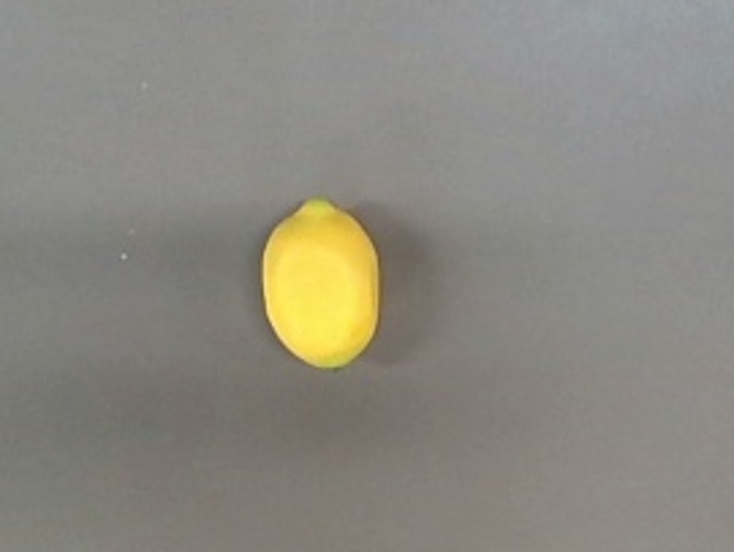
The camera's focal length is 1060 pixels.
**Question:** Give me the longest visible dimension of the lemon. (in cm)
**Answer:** around 8.9 cm

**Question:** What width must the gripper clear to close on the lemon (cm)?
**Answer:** Looks like 6.0 cm.

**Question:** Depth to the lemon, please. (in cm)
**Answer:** 54.2 cm.

